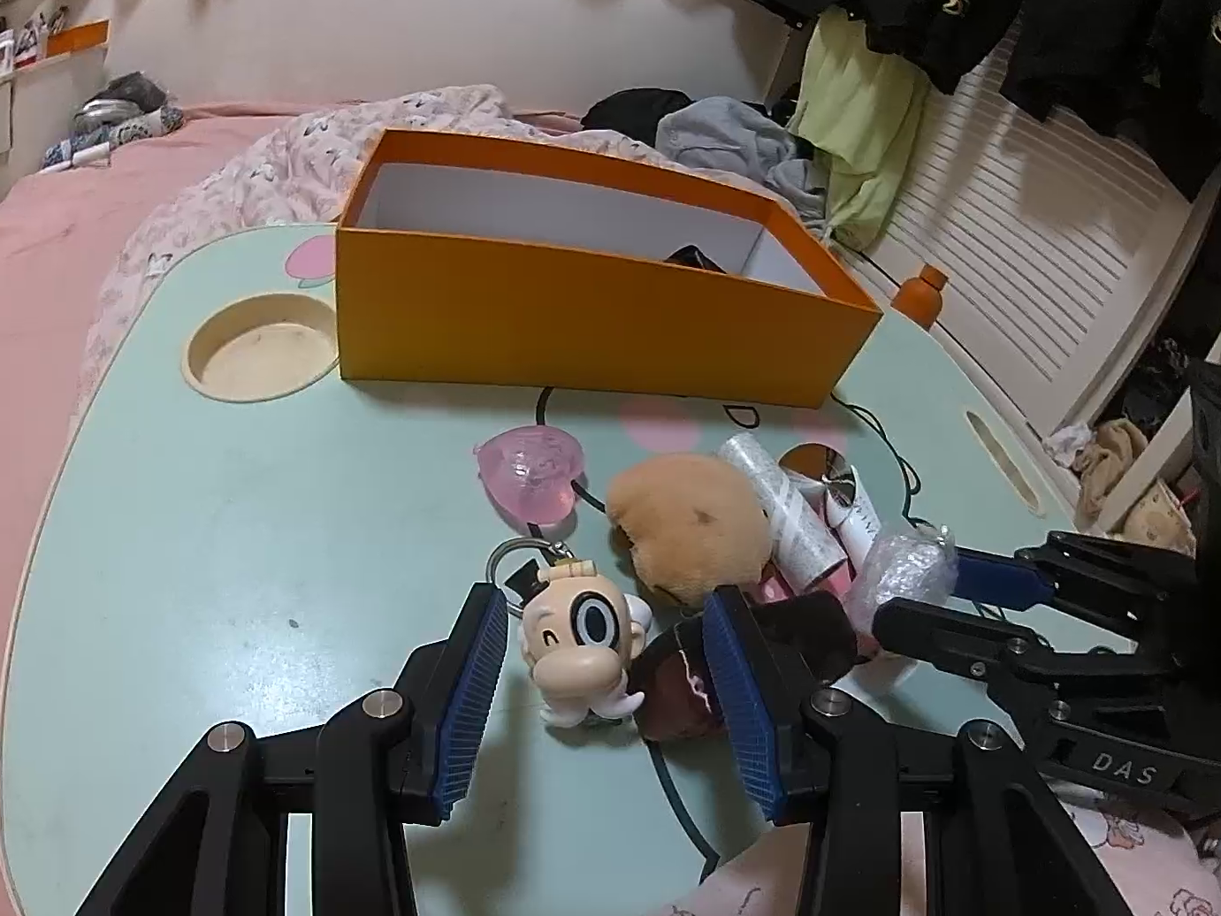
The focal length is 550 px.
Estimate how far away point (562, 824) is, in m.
0.116
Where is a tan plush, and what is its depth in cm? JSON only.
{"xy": [692, 522], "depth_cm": 15.9}
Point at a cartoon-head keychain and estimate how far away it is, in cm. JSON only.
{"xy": [582, 637], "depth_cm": 12.0}
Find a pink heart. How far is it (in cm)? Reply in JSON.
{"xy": [528, 471], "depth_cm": 17.9}
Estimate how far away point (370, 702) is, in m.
0.072
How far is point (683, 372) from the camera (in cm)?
23.6
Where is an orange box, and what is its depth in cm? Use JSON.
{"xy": [587, 312], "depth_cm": 19.9}
